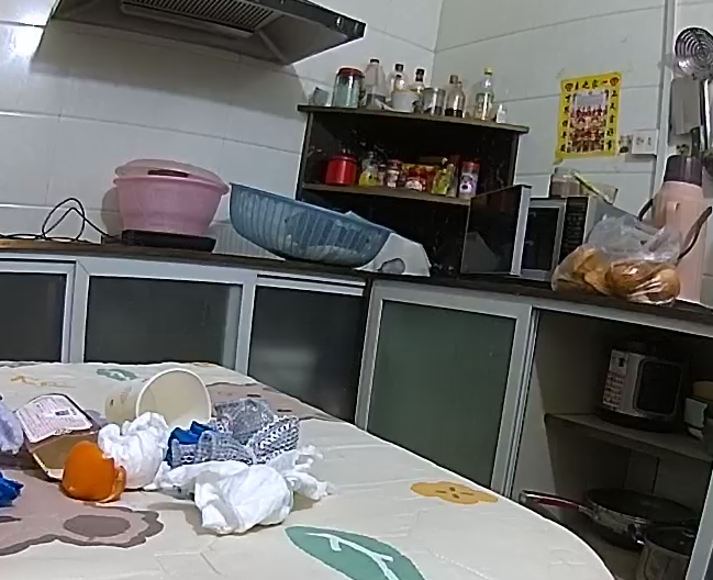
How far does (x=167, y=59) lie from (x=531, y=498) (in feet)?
6.154

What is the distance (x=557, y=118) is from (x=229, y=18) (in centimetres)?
117.0

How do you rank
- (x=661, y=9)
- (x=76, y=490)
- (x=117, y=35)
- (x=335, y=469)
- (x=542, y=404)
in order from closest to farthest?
(x=76, y=490) → (x=335, y=469) → (x=542, y=404) → (x=661, y=9) → (x=117, y=35)

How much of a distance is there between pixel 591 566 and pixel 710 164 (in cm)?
165.6

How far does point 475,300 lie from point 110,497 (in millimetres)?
1371

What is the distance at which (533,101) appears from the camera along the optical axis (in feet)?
7.827

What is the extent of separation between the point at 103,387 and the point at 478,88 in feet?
7.070

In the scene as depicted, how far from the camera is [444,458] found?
1.741 meters

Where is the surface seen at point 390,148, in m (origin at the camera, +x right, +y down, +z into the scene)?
(0.127, -0.574, 2.690)

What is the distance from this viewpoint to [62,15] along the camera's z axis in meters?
2.004

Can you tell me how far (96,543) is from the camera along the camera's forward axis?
326 millimetres

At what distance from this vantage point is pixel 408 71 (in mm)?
2769

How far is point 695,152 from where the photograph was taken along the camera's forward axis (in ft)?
5.849

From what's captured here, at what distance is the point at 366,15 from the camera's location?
2688 mm

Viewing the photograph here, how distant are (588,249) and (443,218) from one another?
118.1 centimetres

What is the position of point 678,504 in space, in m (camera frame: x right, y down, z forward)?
(0.911, 0.578, 1.679)

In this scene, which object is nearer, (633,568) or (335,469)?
(335,469)

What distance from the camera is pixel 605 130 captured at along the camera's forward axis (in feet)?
6.890

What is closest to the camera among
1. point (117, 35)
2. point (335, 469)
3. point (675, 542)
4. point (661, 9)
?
point (335, 469)

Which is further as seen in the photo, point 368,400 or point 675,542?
point 368,400

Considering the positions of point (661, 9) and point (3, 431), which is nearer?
point (3, 431)

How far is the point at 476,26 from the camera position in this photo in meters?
2.690

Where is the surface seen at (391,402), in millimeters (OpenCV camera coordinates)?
(102, 327, 1945)
